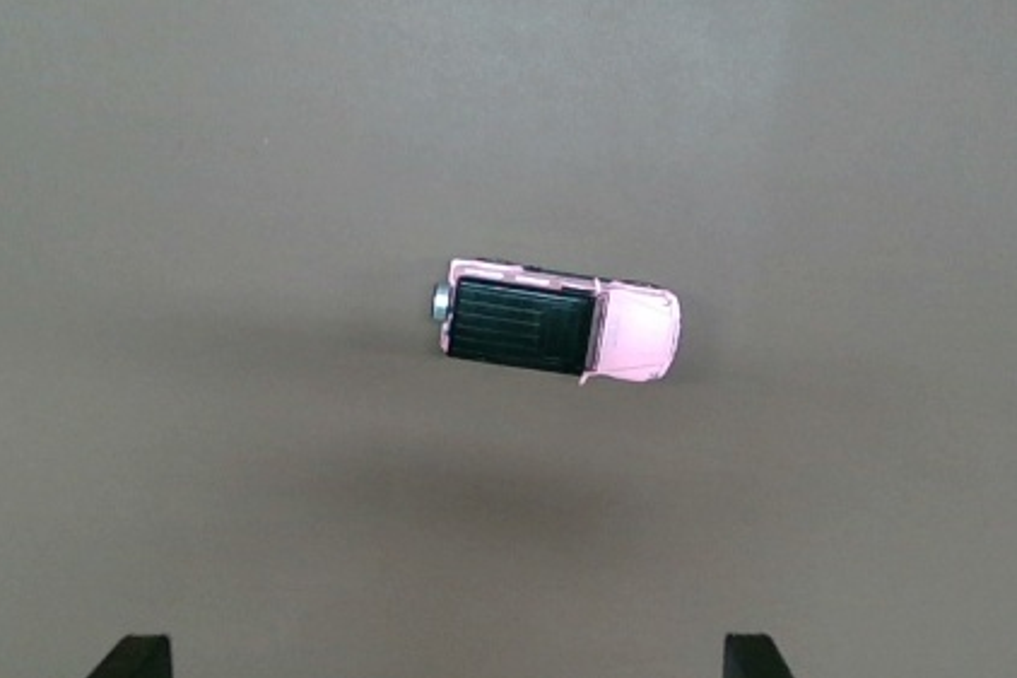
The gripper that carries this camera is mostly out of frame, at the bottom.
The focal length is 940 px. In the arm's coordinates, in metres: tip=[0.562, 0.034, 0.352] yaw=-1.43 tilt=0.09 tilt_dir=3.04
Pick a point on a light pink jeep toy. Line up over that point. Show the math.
Light pink jeep toy: pixel (509, 314)
Where the gripper would land: (501, 316)
Gap right in the image ≈ 0.004 m
Gap up in the image ≈ 0.000 m
Image right, in the arm's axes = (cos(yaw), sin(yaw)) = (cos(-1.43), sin(-1.43)) = (0.140, -0.990)
Image up, in the arm's axes = (-sin(yaw), cos(yaw)) = (0.990, 0.140)
Move = gap right × image right + gap up × image up = 0.004 × (0.140, -0.990) + 0.000 × (0.990, 0.140) = (0.001, -0.004) m
Goal = tip + move = (0.562, 0.034) + (0.001, -0.004) = (0.563, 0.030) m
Distance to move = √(0.001² + (-0.004)²) = 0.004 m
Lined up to begin with (within 0.02 m)? 0.004 < 0.02, so yes
